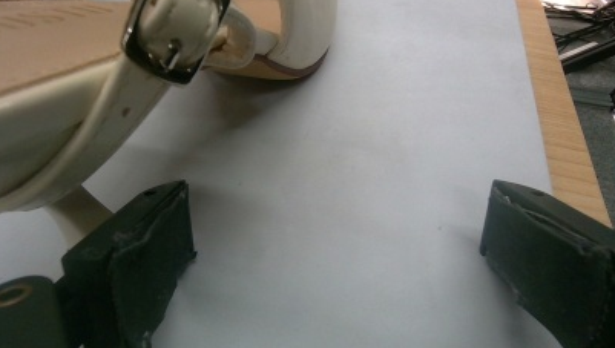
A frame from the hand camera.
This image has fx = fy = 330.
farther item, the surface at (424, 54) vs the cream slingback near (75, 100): the surface at (424, 54)
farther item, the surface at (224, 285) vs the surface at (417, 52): the surface at (417, 52)
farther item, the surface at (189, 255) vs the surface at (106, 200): the surface at (106, 200)
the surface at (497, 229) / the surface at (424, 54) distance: 11.0 cm
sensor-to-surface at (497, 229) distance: 8.3 cm
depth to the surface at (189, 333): 8.3 cm
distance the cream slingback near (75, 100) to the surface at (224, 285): 6.5 cm
